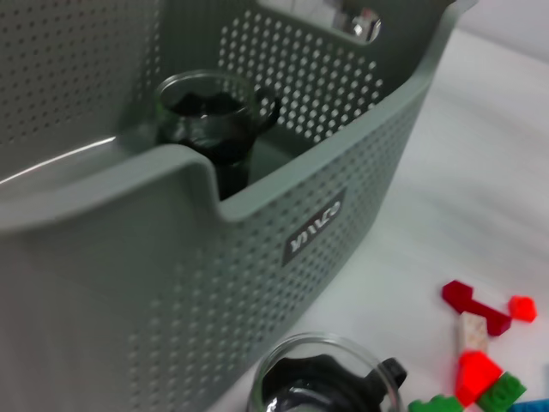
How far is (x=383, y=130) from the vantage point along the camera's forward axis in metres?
0.29

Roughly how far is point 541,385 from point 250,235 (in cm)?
24.7

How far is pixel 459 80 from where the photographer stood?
0.72 meters

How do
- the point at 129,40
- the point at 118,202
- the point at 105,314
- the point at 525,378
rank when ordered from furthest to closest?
the point at 129,40, the point at 525,378, the point at 105,314, the point at 118,202

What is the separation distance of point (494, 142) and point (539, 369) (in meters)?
0.31

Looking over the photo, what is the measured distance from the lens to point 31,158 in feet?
1.36

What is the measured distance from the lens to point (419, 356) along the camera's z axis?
34.4 cm

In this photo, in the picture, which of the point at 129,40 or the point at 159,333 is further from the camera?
the point at 129,40

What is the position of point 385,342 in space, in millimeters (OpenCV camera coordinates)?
(77, 88, 348)

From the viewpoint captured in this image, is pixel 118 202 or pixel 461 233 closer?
pixel 118 202

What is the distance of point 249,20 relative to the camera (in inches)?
17.68

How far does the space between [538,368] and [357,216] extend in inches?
6.31

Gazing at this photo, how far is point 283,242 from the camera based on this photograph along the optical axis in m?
0.25

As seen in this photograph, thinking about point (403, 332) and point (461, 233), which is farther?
point (461, 233)

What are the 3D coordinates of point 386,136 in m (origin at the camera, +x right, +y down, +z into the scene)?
(0.068, -0.043, 0.303)

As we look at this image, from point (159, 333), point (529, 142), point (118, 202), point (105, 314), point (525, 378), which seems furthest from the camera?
point (529, 142)

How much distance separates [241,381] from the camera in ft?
1.00

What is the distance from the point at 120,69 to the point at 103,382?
0.32 meters

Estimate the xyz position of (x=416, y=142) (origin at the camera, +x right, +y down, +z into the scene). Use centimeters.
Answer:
(15.9, -7.2, 56.4)

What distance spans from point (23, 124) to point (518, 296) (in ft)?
1.28

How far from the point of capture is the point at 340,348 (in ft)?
0.94

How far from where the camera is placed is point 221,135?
366 millimetres

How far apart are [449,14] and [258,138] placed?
23.9 cm
